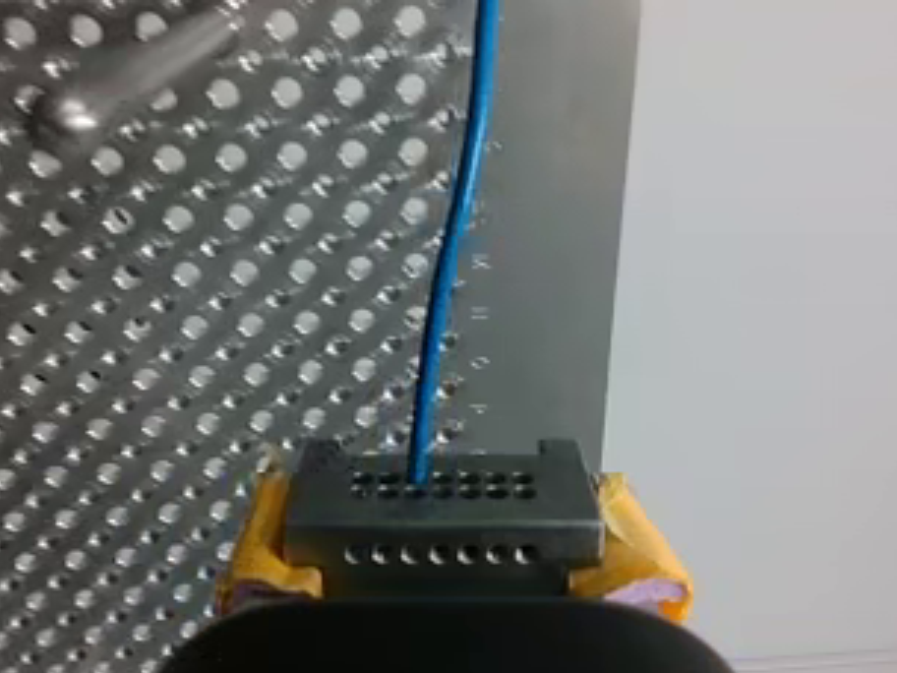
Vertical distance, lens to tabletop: 12 inches.
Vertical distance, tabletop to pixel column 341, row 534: 8 inches.
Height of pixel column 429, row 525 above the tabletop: 8 inches.
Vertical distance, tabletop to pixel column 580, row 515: 8 inches.
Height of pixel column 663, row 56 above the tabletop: 0 inches.
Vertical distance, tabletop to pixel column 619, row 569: 8 inches.
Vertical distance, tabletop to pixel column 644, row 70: 0 inches.
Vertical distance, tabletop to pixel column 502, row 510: 8 inches.
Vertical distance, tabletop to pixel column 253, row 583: 8 inches.
